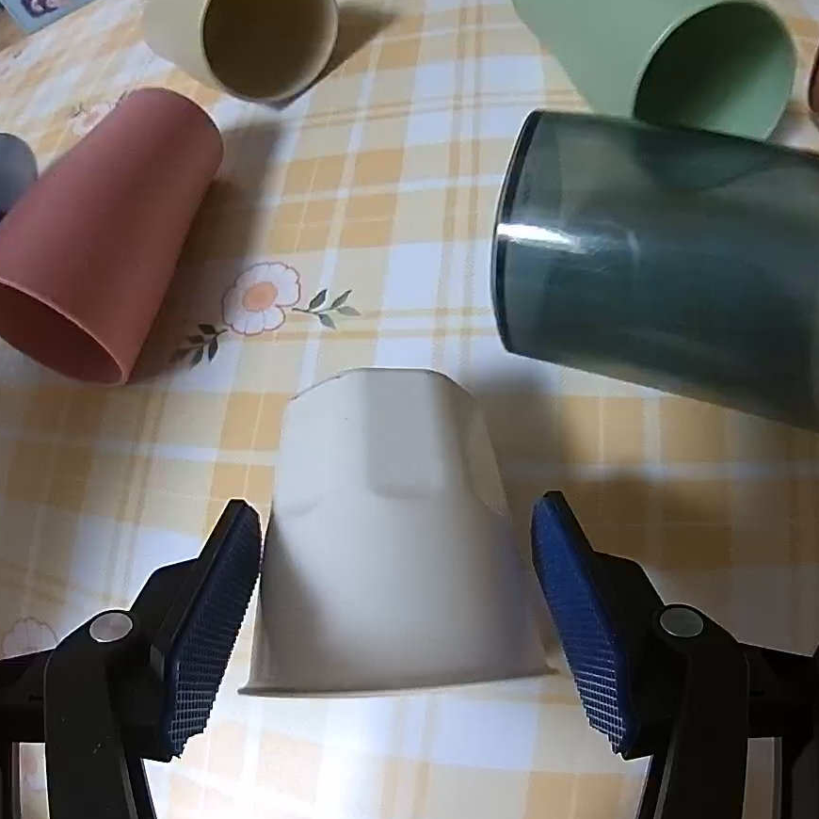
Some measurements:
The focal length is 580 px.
Query: Pulling the green cup at column 653, row 39 toward the side edge of the photo it's closest to: left or right?
Result: right
Query: Is it false that the white cup at column 392, row 582 is closer to the camera than the pink cup at column 68, row 281?
Result: no
Query: Suppose an object were set at the exact midpoint of the white cup at column 392, row 582 and the pink cup at column 68, row 281. Would it show up left of the white cup at column 392, row 582 in the image?
Result: yes
Query: In a horizontally flipped copy of this photo, which side would the white cup at column 392, row 582 be on compared with the pink cup at column 68, row 281, right or left?
Result: left
Query: Rejecting the object shown lower in the frame, which of the white cup at column 392, row 582 or the green cup at column 653, row 39 would be chosen?
Result: the green cup
Query: If a horizontal line sweeps down the photo from its top edge, which would it touch first, the pink cup at column 68, row 281 or the green cup at column 653, row 39?
Result: the green cup
